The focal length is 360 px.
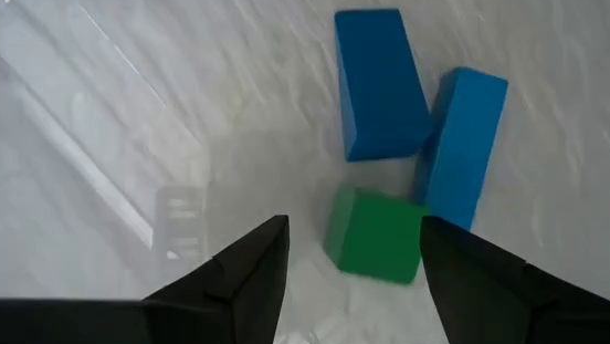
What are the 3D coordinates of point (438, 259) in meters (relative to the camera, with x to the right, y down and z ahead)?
(0.034, 0.022, 0.090)

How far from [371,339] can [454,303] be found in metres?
0.092

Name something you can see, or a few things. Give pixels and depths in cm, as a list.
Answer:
- green block [375, 235]: 12.5 cm

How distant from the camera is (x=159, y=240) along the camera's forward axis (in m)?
0.149

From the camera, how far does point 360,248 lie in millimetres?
126

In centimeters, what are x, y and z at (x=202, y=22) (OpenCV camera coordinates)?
(-4.2, -6.2, 14.8)

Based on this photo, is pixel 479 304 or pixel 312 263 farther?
pixel 312 263

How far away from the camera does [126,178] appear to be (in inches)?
5.76

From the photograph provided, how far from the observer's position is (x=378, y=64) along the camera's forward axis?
14.7 cm

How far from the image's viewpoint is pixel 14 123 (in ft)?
0.462

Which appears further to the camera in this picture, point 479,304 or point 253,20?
point 253,20

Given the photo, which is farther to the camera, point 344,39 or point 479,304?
point 344,39

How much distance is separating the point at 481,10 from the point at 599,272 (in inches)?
5.60

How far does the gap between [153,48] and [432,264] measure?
13.2 centimetres

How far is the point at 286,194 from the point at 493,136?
3.52 inches

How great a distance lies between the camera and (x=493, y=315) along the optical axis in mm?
66

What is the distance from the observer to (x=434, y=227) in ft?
0.306

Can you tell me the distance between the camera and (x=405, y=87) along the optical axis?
0.476 feet
